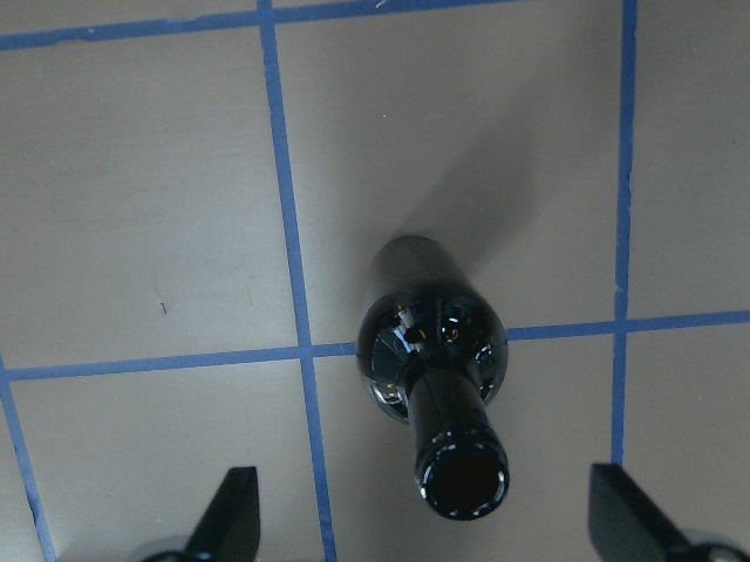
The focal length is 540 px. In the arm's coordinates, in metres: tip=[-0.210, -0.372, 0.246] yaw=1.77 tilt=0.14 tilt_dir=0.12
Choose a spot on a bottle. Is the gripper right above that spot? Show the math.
Bottle: pixel (430, 342)
Going straight down, the gripper lands at: (419, 472)
Error right in the image: about 0.009 m
Error up in the image: about 0.014 m
Image right, in the arm's axes = (cos(yaw), sin(yaw)) = (cos(1.77), sin(1.77)) = (-0.198, 0.980)
Image up, in the arm's axes = (-sin(yaw), cos(yaw)) = (-0.980, -0.198)
Move = error right * image right + error up * image up = 0.009 * (-0.198, 0.980) + 0.014 * (-0.980, -0.198) = (-0.016, 0.006) m
Target = tip + move = (-0.210, -0.372) + (-0.016, 0.006) = (-0.226, -0.366) m
Distance to move = sqrt((-0.016)^2 + 0.006^2) = 0.017 m
Lined up (within 0.02 m)? 0.017 < 0.02, so yes
